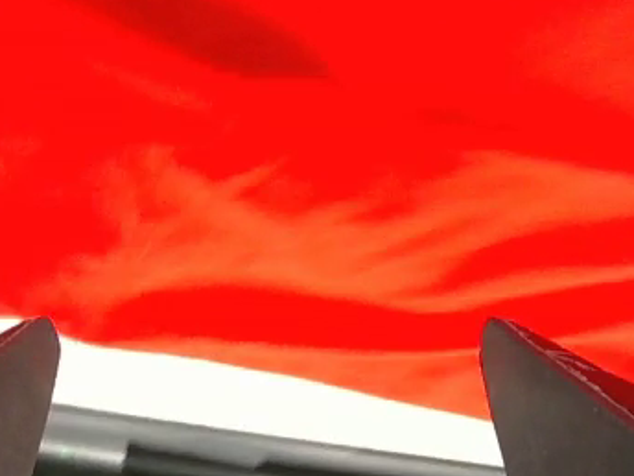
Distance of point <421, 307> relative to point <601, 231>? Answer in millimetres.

Estimated: 62 mm.

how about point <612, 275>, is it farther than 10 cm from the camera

Yes

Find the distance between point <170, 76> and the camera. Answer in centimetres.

Depth: 18.8 cm.

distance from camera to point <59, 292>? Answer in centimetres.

It's 24.7 cm away.

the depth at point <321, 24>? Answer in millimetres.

177 mm.

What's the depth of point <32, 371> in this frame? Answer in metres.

Depth: 0.131 m.

